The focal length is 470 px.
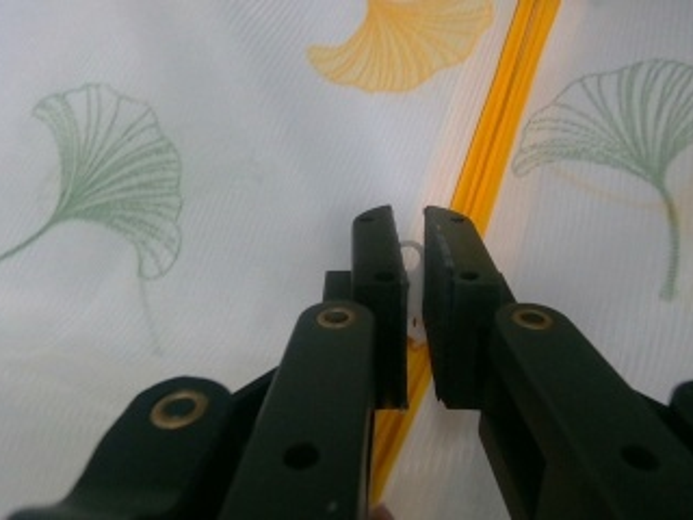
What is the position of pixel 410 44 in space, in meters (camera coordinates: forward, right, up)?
(0.131, 0.018, 0.061)

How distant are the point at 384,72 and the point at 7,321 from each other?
0.11m

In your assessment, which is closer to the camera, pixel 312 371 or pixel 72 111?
pixel 312 371

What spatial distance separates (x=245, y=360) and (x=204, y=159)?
52 mm

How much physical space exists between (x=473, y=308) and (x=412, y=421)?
4.4 cm

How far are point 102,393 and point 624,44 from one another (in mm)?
165

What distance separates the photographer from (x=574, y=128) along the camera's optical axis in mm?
123

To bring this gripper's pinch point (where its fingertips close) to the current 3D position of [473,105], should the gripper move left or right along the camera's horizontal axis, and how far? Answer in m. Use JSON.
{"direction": "right", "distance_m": 0.023}

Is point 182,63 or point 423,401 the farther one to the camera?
point 182,63

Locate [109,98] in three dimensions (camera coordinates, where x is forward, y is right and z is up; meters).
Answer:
(0.127, -0.062, 0.042)

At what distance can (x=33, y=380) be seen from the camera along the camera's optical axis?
4.25 inches

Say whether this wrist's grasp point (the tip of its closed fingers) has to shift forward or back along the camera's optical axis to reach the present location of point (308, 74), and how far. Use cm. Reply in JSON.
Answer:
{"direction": "forward", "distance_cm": 2.2}

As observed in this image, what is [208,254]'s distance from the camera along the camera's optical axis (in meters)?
0.12

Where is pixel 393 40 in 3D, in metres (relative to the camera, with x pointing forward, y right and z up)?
(0.132, 0.013, 0.062)

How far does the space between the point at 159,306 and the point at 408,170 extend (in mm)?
69

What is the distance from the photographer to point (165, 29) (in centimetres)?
13.4

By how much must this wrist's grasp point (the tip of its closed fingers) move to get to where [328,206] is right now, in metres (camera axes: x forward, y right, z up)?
(0.011, -0.016, 0.009)

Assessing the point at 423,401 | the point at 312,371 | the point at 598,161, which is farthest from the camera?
the point at 598,161

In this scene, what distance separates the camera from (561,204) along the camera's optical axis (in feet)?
0.39

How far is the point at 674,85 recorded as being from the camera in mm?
127

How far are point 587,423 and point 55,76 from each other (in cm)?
14.7

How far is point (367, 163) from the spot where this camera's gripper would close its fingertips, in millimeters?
25

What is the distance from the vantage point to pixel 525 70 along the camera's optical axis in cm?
12.9

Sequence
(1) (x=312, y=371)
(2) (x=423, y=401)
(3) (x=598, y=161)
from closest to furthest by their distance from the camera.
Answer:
(1) (x=312, y=371) → (2) (x=423, y=401) → (3) (x=598, y=161)

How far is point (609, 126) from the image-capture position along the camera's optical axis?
12.4 cm

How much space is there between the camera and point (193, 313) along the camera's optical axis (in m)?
0.11
